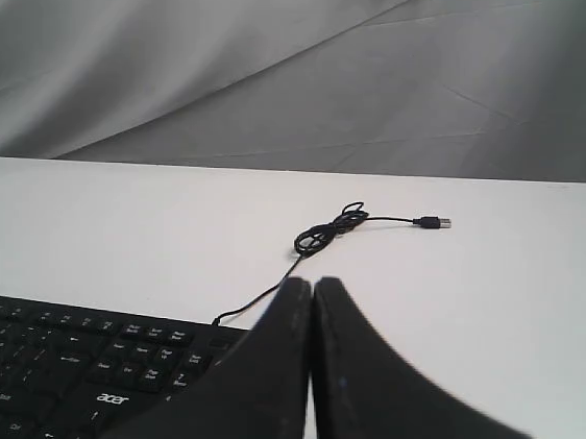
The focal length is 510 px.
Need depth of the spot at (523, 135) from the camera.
Approx. 92.4 cm.
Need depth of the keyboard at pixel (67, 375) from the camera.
Approx. 35.0 cm.
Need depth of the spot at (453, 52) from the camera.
Approx. 88.5 cm.
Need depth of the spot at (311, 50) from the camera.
Approx. 94.5 cm.
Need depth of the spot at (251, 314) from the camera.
Approx. 42.4 cm.
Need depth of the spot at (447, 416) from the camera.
Approx. 6.2 cm.
